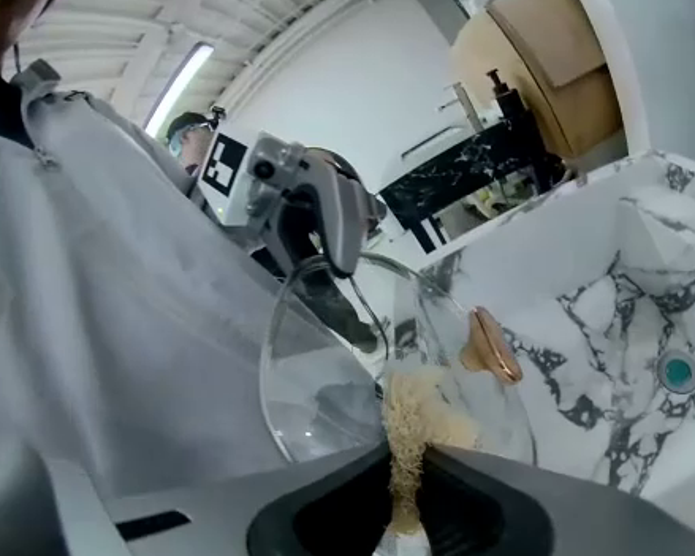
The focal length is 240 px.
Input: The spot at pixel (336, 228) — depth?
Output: Approx. 18.6 cm
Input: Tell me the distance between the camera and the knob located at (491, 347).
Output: Approx. 14.4 cm
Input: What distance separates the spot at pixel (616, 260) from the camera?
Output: Approx. 23.7 cm
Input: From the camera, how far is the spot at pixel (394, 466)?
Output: Approx. 8.0 cm
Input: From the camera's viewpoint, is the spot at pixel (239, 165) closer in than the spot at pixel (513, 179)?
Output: Yes
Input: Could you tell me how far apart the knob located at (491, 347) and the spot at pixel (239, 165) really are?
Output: Approx. 26.4 cm
